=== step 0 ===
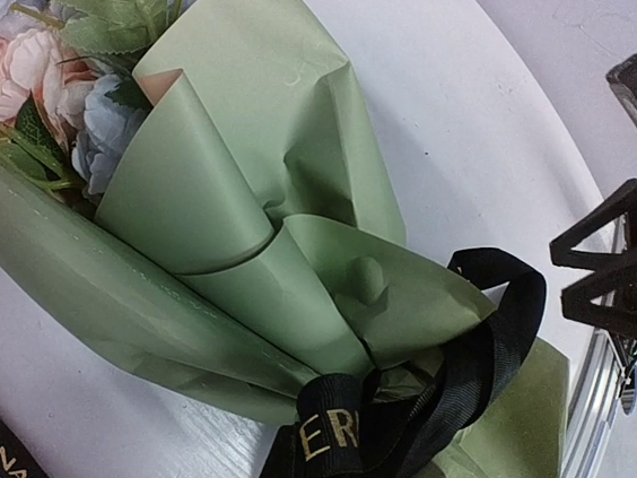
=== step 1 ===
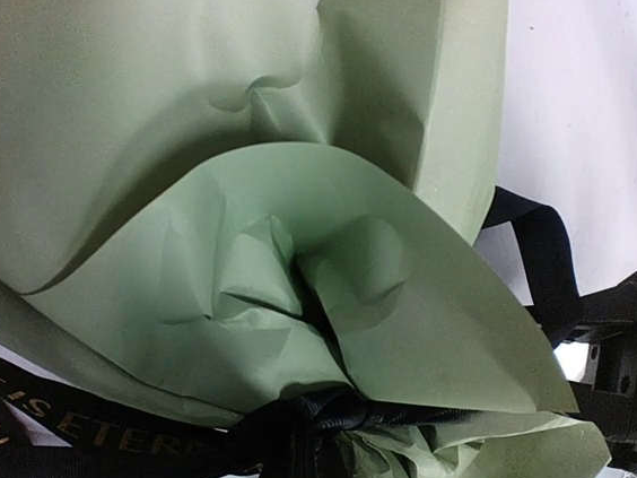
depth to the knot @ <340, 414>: 9.1 centimetres
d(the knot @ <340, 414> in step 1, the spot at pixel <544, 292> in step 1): 11.3 centimetres
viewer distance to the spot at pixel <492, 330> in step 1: 8.0 centimetres
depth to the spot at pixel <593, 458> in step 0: 29.2 centimetres
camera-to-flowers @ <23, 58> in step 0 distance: 10.7 centimetres
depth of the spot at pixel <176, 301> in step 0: 11.4 centimetres
